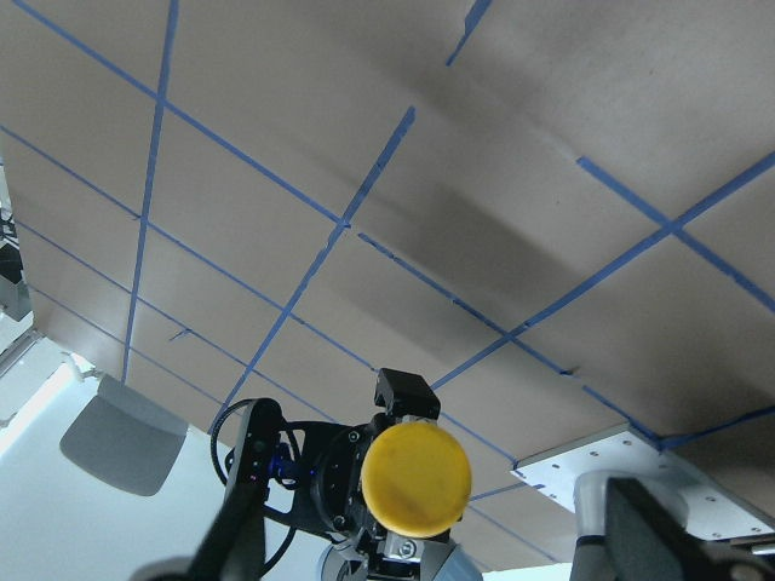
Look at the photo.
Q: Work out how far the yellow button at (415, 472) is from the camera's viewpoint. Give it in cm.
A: 28.2cm from the camera.
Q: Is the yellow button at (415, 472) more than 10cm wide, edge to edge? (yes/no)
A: No
